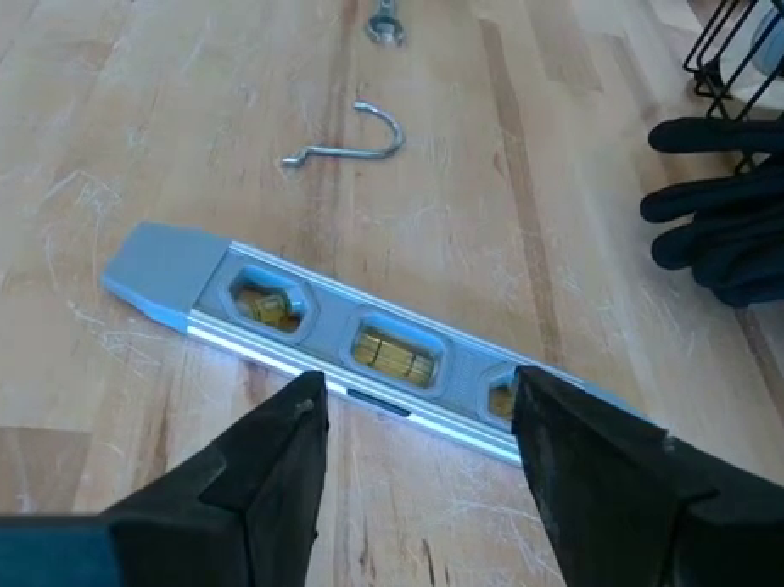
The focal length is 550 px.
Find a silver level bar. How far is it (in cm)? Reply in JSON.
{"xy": [336, 341], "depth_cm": 20.8}
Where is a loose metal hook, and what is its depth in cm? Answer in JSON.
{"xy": [362, 153], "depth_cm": 28.7}
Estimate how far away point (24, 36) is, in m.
0.277
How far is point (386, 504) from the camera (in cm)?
19.3
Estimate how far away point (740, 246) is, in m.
0.249
